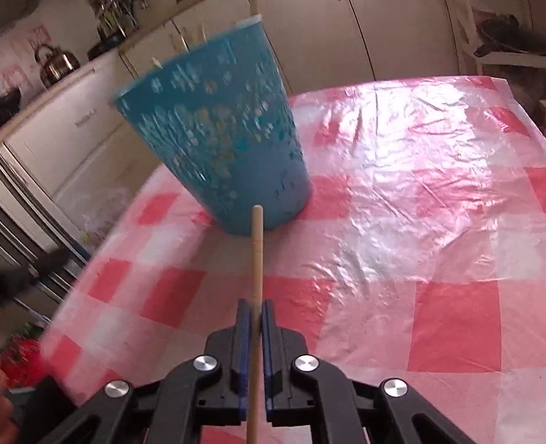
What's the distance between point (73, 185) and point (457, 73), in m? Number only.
1.64
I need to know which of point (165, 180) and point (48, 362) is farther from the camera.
point (165, 180)
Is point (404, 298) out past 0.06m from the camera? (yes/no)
yes
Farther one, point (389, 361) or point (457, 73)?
point (457, 73)
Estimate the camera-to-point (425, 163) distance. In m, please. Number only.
0.23
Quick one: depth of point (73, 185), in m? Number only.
0.97
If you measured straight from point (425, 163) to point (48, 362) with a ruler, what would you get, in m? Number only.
0.45
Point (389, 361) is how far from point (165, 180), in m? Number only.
0.37
